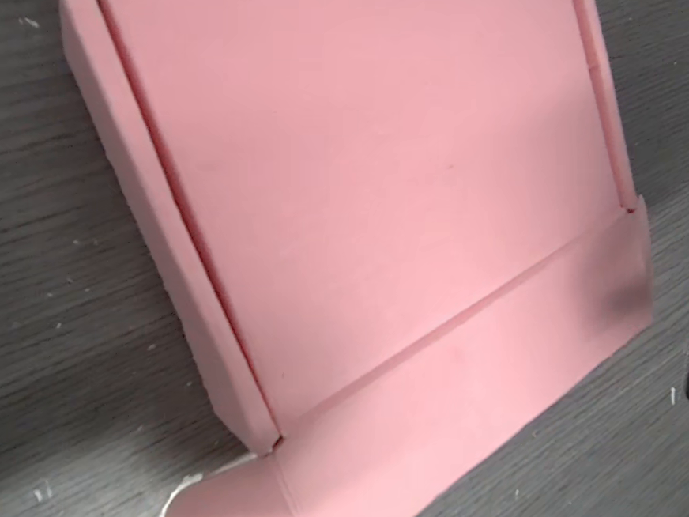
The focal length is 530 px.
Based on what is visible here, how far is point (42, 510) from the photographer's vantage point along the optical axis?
5.29 inches

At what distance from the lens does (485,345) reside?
0.510 feet

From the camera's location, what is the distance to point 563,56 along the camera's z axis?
0.174 m

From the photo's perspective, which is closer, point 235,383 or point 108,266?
point 235,383

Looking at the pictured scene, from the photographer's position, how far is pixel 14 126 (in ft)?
0.436

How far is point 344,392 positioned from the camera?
0.132 meters

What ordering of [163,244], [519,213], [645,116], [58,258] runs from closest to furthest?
[163,244] → [58,258] → [519,213] → [645,116]

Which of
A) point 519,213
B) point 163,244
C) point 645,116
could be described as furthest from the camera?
point 645,116

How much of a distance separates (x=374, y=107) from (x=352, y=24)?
0.019 metres

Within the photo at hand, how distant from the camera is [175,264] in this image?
11.5 centimetres

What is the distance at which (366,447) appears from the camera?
134 mm

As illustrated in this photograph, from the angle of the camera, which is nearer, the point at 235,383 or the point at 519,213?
the point at 235,383

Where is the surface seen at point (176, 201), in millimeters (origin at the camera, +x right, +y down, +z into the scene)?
(-37, -12, 115)

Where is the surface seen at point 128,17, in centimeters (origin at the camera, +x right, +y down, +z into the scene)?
(-4.4, -4.5, 10.8)

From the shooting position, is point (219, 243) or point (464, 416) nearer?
point (219, 243)

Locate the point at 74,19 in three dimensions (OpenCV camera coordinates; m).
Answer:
(-0.053, -0.043, 0.103)

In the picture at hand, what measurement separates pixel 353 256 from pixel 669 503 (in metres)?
0.244

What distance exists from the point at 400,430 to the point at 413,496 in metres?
0.018

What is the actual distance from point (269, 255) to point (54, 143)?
6.7 cm

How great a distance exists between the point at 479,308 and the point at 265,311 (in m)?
0.065

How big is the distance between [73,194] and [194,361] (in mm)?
55

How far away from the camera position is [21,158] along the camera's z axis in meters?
0.134

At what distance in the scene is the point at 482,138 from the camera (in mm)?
156
